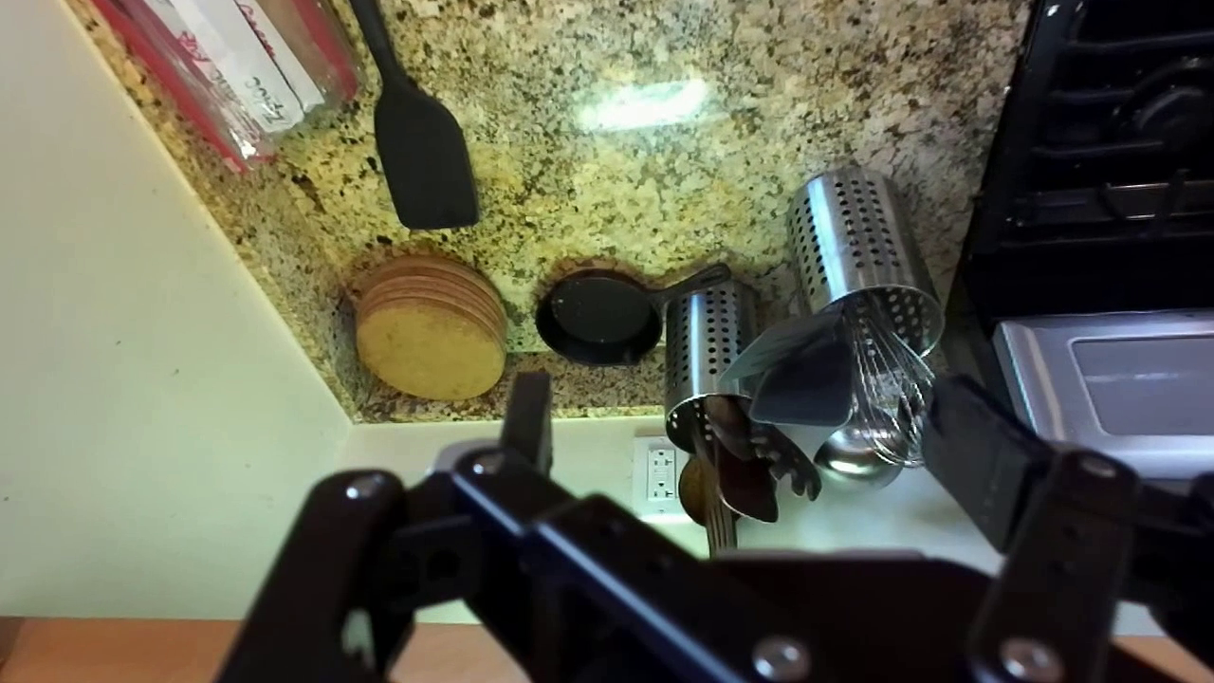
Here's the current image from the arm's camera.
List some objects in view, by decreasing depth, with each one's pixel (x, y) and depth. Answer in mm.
- small black frying pan: [589, 317], 893 mm
- round wooden coaster: [423, 348], 852 mm
- white electrical outlet: [657, 465], 821 mm
- perforated metal utensil holder: [707, 330], 782 mm
- black spatula: [422, 149], 732 mm
- black gas stove: [1096, 195], 710 mm
- metal ladle: [849, 458], 660 mm
- metal whisk: [892, 382], 654 mm
- perforated metal utensil holder: [850, 235], 653 mm
- clear plastic bag: [246, 73], 606 mm

